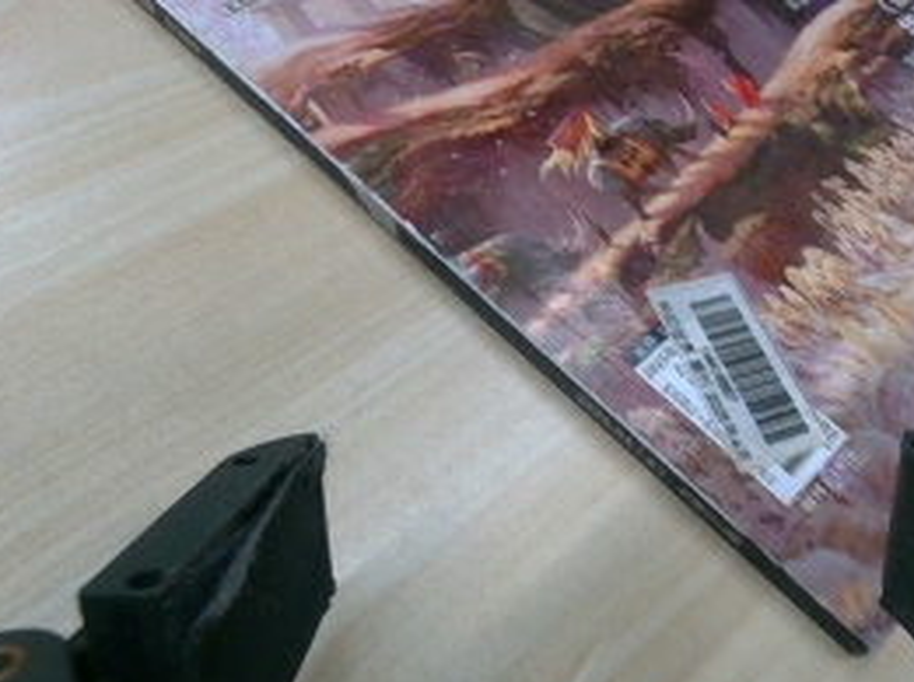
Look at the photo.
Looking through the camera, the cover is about 0.165 m away.
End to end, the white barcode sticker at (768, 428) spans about 0.039 m.
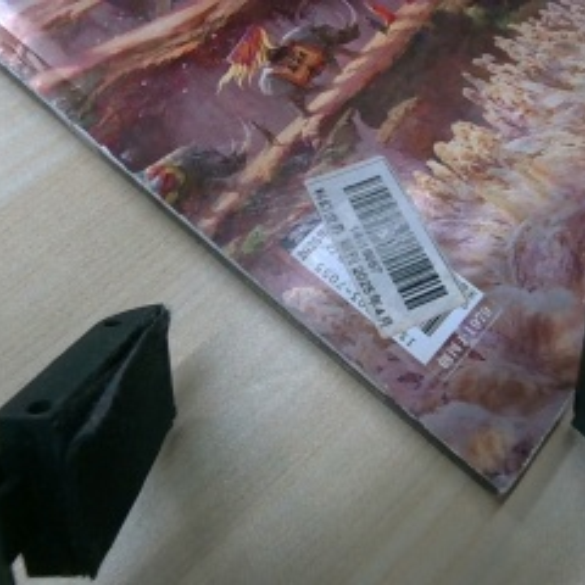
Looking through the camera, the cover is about 0.125 m away.
